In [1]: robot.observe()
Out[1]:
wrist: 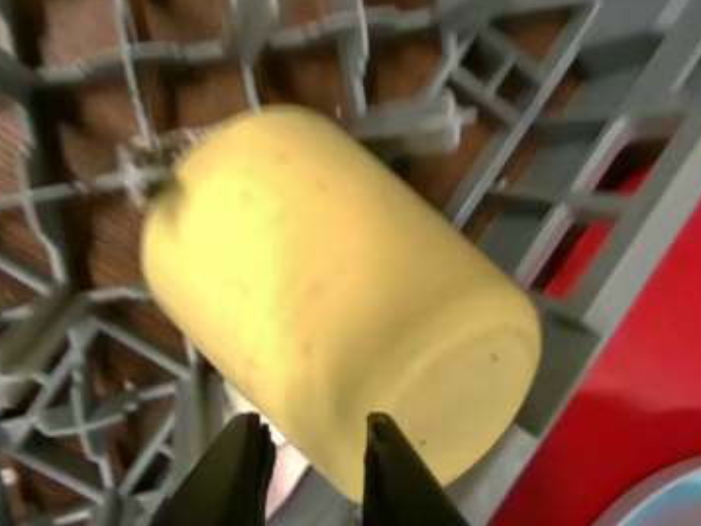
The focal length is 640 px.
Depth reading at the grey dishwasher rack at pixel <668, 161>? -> approx. 16.2 centimetres
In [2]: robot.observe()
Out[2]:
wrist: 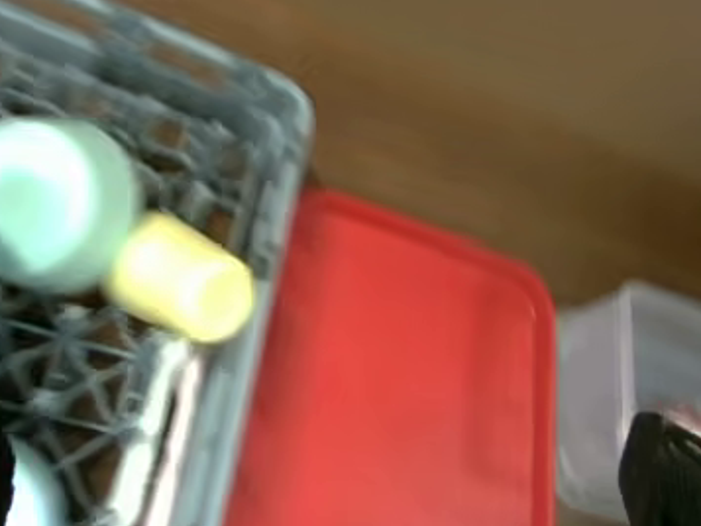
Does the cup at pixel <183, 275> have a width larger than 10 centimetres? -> nope
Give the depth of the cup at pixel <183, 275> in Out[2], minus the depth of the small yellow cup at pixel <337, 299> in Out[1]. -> 25.7 centimetres
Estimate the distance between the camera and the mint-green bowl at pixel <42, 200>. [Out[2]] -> approx. 37.8 centimetres
